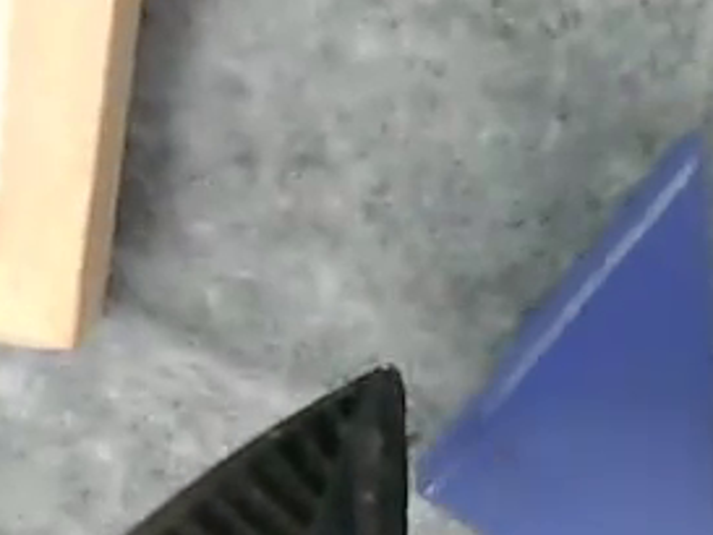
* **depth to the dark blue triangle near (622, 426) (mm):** 127
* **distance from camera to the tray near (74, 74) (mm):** 114
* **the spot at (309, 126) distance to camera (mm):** 124
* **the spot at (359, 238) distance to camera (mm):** 129
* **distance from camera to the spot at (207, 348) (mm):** 136
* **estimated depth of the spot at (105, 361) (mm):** 137
